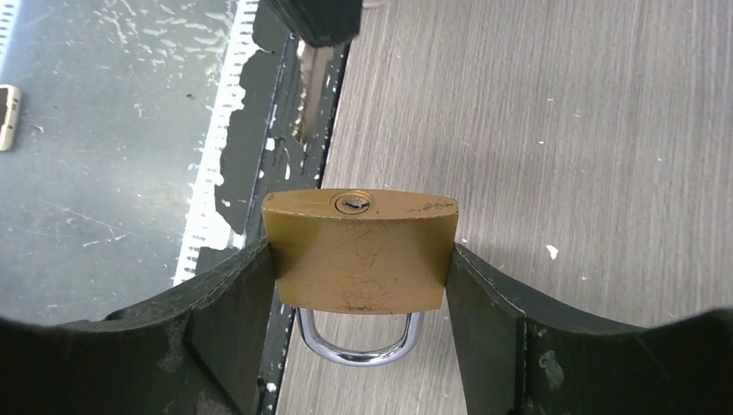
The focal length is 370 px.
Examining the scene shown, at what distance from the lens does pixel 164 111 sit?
0.388 meters

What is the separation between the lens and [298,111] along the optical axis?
34.7 cm

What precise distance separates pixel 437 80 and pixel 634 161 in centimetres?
16.0

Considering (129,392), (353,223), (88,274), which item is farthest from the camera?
(88,274)

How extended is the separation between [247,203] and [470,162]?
0.661 feet

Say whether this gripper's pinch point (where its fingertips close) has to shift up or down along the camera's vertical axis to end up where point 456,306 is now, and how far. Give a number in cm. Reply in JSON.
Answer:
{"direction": "down", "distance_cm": 1.8}

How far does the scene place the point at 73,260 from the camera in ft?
1.292

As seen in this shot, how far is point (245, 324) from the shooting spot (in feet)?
0.370

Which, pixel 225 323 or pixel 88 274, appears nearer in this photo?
pixel 225 323

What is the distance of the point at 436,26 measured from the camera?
0.322 meters

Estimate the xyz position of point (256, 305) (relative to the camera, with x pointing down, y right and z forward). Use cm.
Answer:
(3.2, -3.7, 12.4)

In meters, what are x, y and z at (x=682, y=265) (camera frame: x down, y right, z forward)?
(0.039, 0.212, 0.250)

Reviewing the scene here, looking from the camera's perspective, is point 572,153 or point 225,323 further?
point 572,153

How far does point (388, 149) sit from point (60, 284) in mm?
378

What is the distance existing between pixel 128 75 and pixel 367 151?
0.968 feet

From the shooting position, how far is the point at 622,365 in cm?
5.0

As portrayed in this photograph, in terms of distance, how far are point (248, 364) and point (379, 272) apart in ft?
0.171

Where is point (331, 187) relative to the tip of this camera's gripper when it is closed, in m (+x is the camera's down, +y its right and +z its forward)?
(-0.036, -0.029, 0.178)

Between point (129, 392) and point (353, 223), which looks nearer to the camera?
point (129, 392)

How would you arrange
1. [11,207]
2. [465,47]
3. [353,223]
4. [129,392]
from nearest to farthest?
1. [129,392]
2. [353,223]
3. [465,47]
4. [11,207]

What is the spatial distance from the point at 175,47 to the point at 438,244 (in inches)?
15.63

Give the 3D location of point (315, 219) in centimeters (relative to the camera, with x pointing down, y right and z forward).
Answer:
(0.3, -1.7, 12.3)

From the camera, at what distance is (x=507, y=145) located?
29.2 centimetres

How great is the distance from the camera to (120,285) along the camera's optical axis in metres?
0.372

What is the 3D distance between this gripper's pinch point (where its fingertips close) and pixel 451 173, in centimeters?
17.3

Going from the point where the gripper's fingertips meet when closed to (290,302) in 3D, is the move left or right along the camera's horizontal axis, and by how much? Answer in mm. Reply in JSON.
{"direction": "left", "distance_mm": 29}

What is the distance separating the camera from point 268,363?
321mm
